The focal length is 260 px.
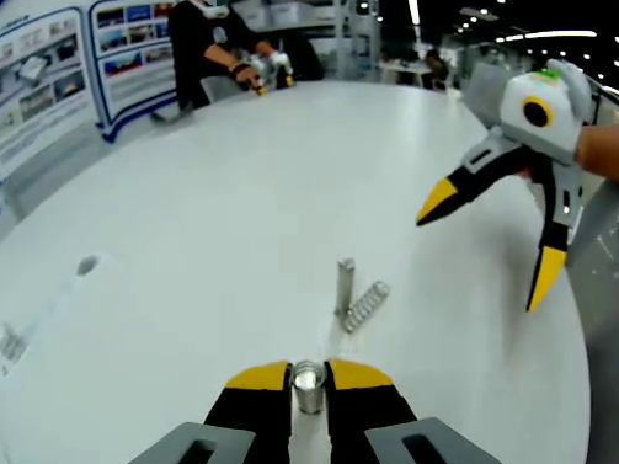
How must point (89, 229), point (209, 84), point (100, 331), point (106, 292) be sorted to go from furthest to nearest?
point (209, 84)
point (89, 229)
point (106, 292)
point (100, 331)

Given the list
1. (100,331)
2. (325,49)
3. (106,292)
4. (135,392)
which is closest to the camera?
(135,392)

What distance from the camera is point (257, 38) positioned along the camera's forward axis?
1163 mm

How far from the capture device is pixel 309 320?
202mm

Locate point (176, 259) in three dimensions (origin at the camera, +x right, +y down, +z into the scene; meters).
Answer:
(-0.148, 0.030, 0.265)

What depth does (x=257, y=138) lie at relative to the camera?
566 millimetres

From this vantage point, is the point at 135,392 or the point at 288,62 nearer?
the point at 135,392

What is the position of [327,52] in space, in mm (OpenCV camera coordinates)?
(259, -2344, 2825)

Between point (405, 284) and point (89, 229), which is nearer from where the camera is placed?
point (405, 284)

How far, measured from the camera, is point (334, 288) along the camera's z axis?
22.6 centimetres

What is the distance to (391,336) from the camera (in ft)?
0.605

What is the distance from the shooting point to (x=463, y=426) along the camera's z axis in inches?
4.66

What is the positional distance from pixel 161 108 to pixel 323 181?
7.403ft

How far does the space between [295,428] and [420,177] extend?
0.372 metres

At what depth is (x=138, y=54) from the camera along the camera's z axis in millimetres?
1432

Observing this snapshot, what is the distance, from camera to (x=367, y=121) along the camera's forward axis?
638mm

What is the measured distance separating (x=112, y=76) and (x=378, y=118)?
2025 mm

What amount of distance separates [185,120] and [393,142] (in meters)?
0.680

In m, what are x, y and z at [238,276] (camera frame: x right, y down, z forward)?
(-0.068, 0.042, 0.242)

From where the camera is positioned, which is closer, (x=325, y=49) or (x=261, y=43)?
(x=261, y=43)

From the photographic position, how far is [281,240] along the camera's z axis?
0.280 m

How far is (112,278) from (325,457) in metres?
0.286

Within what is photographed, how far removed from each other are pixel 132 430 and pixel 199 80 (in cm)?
140.3
